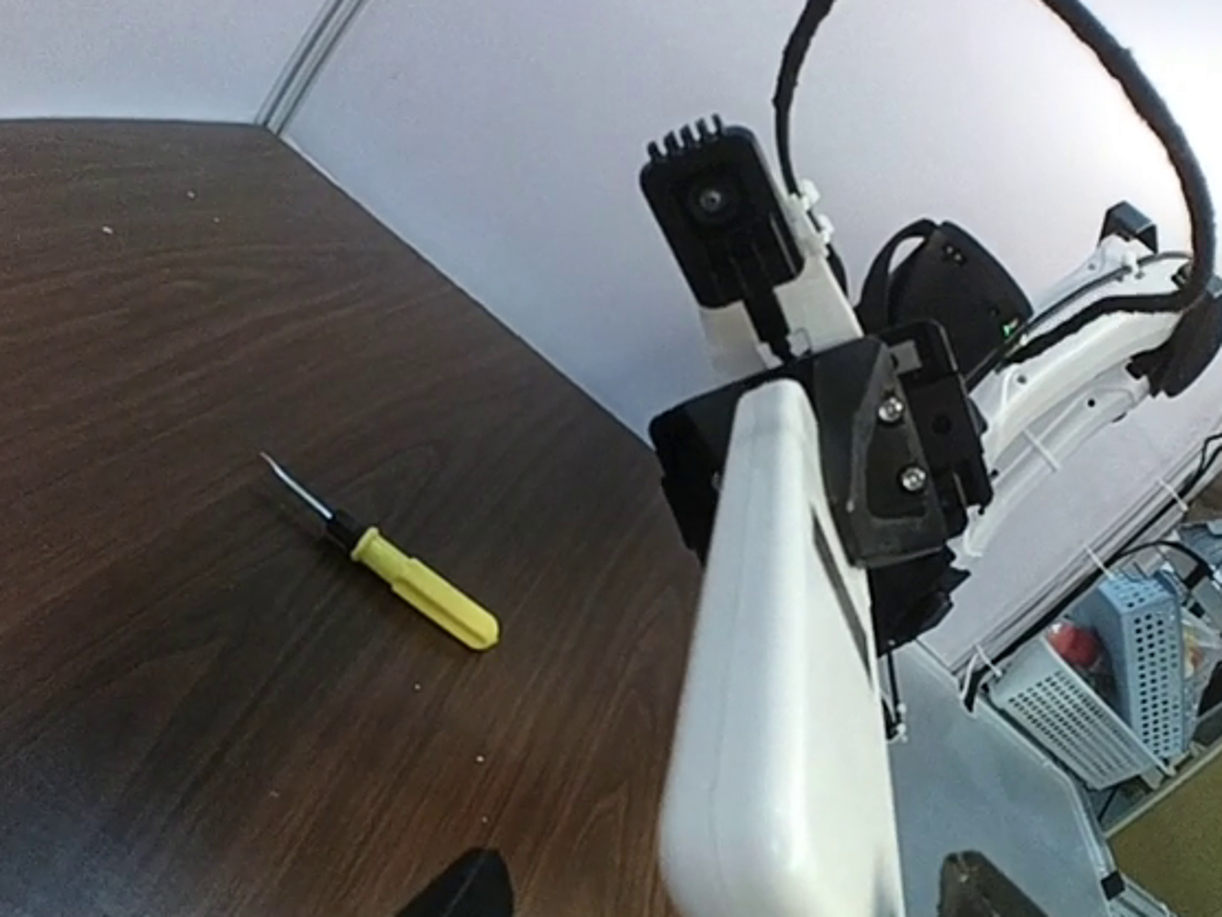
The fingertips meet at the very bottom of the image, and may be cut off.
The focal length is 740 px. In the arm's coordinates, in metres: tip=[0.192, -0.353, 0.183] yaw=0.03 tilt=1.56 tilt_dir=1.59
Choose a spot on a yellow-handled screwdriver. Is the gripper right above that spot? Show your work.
Yellow-handled screwdriver: pixel (412, 579)
Spot straight below the gripper: (724, 890)
Offset right in the image ≈ -0.062 m
Offset up in the image ≈ 0.220 m
Image right, in the arm's axes = (cos(yaw), sin(yaw)) = (cos(0.03), sin(0.03)) = (1.000, 0.030)
Image up, in the arm's axes = (-sin(yaw), cos(yaw)) = (-0.030, 1.000)
Move = offset right × image right + offset up × image up = -0.062 × (1.000, 0.030) + 0.220 × (-0.030, 1.000) = (-0.069, 0.218) m
New position = tip + move = (0.192, -0.353) + (-0.069, 0.218) = (0.123, -0.135) m
Distance to move = √((-0.069)² + 0.218²) = 0.229 m
Lined up (within 0.02 m)? 0.229 ≥ 0.02, so no
